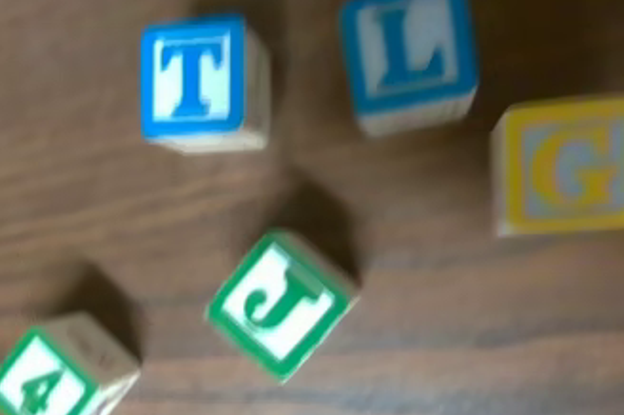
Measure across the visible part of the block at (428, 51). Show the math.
True span ≈ 3.1 cm
Edges: (348, 67), (473, 43)
Span in pixels = √((473 − 348)² + (67 − 43)²) = 127 px
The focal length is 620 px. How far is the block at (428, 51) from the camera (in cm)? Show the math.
Depth = focal length × true span ÷ span in pixels = 620 × 3.1 ÷ 127 = 15.1 cm
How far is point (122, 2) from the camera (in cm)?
20.4
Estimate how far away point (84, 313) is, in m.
0.216
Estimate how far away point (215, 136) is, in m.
0.171
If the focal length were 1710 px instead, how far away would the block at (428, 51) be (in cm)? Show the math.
Depth = focal length × true span ÷ span in pixels = 1710 × 3.1 ÷ 127 = 41.7 cm
